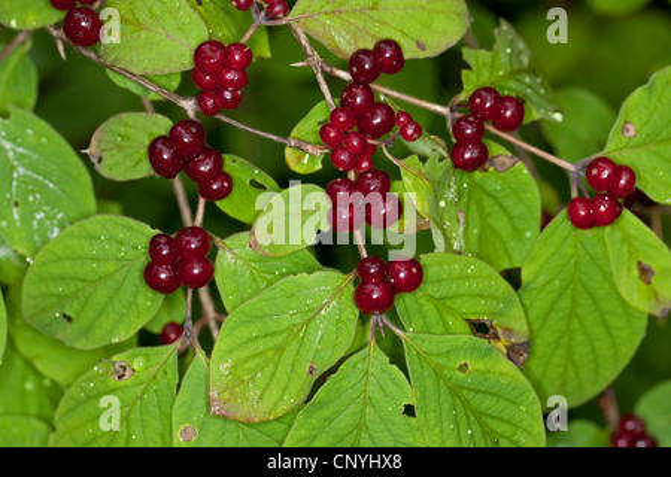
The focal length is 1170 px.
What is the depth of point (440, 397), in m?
0.219
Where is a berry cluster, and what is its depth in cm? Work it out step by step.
Position in the image: (366, 111)
Edges: (346, 170), (388, 40)
Apparent size = √((388 - 346)² + (170 - 40)²) = 137 px
Physical size ≈ 2.6 cm
Depth = focal length · physical size / apparent size = 1170 · 2.6 / 137 = 22.2 cm
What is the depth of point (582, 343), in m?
0.246
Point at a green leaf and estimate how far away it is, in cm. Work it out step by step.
Position in the image: (576, 315)
Edges: (564, 210), (585, 401)
Apparent size = √((585 - 564)² + (401 - 210)²) = 192 px
Physical size ≈ 4.0 cm
Depth = focal length · physical size / apparent size = 1170 · 4.0 / 192 = 24.4 cm
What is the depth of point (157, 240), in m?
0.224
